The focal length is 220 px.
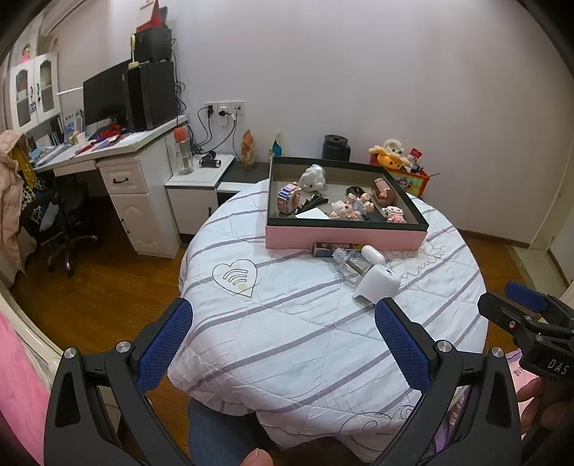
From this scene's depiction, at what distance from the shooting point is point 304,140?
1221 millimetres

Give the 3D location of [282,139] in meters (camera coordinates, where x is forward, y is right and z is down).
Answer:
(1.228, 0.004, -0.573)

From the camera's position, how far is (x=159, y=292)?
42.09 inches

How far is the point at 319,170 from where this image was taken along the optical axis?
1.478 ft

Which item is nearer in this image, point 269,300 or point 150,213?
point 269,300

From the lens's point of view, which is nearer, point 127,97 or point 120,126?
point 127,97

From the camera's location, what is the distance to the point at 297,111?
111.1cm

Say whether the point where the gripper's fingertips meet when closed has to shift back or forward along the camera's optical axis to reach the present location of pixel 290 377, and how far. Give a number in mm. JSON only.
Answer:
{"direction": "forward", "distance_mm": 73}

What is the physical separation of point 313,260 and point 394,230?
0.468ft

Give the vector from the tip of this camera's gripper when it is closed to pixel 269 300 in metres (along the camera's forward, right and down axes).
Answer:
(0.147, -0.015, 0.049)

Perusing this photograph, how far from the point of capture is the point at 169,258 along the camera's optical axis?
1.249 meters

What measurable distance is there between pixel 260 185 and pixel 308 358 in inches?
15.03

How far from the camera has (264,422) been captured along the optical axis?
8.04 inches

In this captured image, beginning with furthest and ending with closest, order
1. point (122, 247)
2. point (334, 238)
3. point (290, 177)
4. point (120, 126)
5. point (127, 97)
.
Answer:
point (122, 247) > point (120, 126) > point (127, 97) > point (290, 177) > point (334, 238)

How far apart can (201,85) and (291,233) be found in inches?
48.02

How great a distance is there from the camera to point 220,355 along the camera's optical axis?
22.4 centimetres

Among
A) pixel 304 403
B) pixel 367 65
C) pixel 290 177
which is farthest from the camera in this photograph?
pixel 367 65

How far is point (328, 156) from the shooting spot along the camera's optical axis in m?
1.149

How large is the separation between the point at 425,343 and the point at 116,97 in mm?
1629

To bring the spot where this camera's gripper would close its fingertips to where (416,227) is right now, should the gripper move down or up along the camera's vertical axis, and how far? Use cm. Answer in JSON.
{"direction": "up", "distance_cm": 4.8}

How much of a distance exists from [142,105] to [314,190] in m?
0.987

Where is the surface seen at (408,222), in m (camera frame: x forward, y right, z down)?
(0.389, 0.252, -0.027)

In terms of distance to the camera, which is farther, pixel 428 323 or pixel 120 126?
pixel 120 126

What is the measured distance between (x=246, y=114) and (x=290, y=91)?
0.933ft

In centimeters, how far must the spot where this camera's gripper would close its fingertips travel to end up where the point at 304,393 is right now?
14.7

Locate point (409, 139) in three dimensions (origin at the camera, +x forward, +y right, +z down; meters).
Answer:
(1.117, 0.794, -0.596)

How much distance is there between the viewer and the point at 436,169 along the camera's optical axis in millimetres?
1206
